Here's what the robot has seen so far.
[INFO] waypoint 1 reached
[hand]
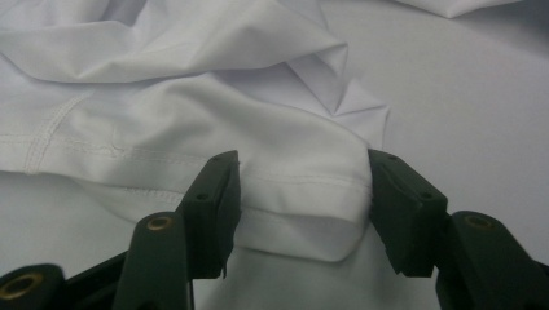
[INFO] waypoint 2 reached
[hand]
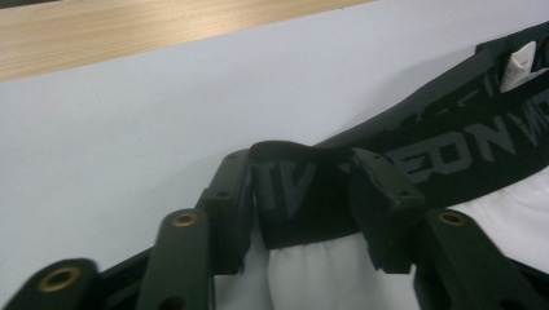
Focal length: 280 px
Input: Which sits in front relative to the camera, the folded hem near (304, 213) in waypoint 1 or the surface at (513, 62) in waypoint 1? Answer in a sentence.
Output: The folded hem near (304, 213) in waypoint 1 is in front.
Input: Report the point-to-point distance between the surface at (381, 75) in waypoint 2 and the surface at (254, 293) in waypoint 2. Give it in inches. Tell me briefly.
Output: 5.3 inches or so.
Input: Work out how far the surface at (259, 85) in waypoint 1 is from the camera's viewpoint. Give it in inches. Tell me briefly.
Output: Approximately 4.9 inches.
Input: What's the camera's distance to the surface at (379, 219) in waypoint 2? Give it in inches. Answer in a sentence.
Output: It's 2.9 inches away.
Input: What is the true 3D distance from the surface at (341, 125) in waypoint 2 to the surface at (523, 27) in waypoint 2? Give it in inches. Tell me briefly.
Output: 7.3 inches or so.
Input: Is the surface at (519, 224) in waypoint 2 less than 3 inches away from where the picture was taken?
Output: No
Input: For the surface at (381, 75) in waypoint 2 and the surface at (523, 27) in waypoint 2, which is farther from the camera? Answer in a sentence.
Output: The farther one is the surface at (523, 27) in waypoint 2.
